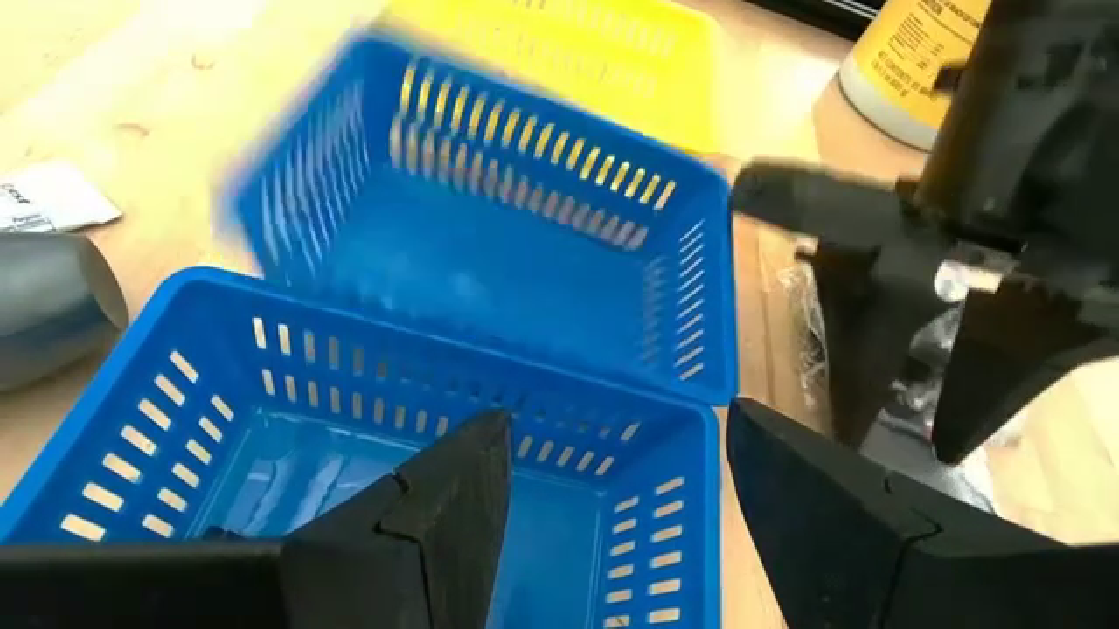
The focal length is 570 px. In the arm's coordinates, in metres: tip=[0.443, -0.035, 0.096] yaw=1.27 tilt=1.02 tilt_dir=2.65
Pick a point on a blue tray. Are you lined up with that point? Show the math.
Blue tray: at (551, 544)
Going straight down, the gripper lands at: (516, 545)
Error right in the image ≈ 0.012 m
Error up in the image ≈ 0.002 m
Image right, in the arm's axes = (cos(yaw), sin(yaw)) = (cos(1.27), sin(1.27)) = (0.296, 0.955)
Image up, in the arm's axes = (-sin(yaw), cos(yaw)) = (-0.955, 0.296)
Move = error right · image right + error up · image up = 0.012 · (0.296, 0.955) + 0.002 · (-0.955, 0.296) = (0.002, 0.012) m
Target = tip + move = (0.443, -0.035) + (0.002, 0.012) = (0.445, -0.023) m
Distance to move = √(0.002² + 0.012²) = 0.012 m
Lined up (within 0.02 m)? 0.012 < 0.02, so yes
